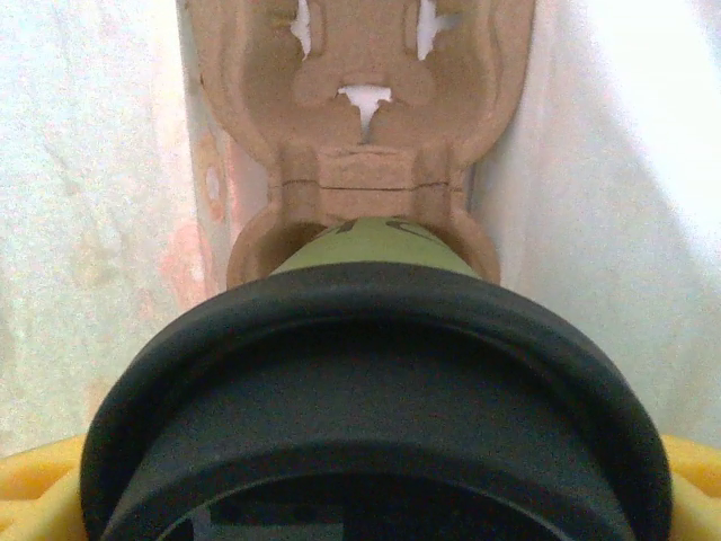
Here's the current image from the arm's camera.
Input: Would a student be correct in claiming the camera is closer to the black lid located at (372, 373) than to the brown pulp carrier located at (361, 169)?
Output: Yes.
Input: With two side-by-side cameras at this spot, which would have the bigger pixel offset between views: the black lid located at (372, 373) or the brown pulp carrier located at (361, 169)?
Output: The black lid.
